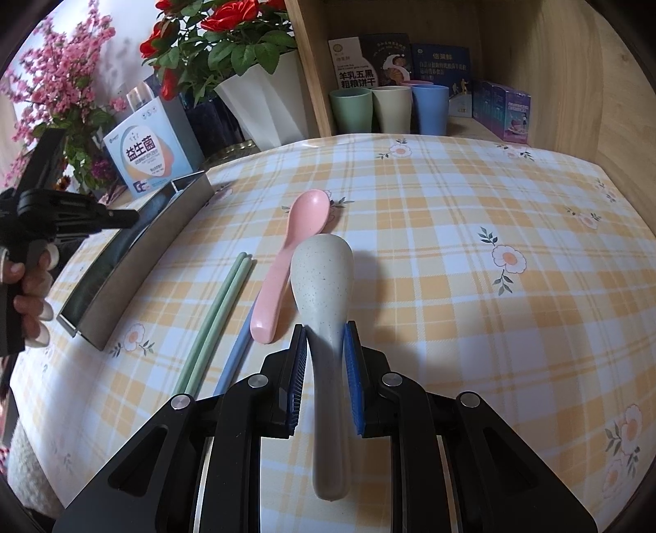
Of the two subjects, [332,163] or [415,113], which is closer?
[332,163]

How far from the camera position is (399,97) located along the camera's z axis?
333 millimetres

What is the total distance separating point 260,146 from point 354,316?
398 millimetres

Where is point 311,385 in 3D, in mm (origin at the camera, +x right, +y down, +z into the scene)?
(-7, 62, 130)

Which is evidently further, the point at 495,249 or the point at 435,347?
the point at 495,249

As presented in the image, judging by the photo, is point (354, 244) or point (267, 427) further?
point (354, 244)

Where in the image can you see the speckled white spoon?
(324, 287)

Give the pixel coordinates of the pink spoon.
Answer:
(287, 254)

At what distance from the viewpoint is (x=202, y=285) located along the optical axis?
0.20 meters

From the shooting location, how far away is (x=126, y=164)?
50.7 centimetres

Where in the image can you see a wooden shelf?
(574,82)

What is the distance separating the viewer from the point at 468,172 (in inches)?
9.86

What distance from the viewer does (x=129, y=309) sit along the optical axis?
0.21m

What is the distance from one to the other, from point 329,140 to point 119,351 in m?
0.39

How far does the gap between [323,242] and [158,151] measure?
60.6 cm

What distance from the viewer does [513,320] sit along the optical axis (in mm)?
122

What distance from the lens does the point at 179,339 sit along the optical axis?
0.554ft

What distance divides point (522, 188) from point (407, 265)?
197 mm

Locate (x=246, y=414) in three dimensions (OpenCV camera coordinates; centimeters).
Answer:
(-2.2, 4.1, 6.3)

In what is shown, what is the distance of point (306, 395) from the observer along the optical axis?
127 millimetres
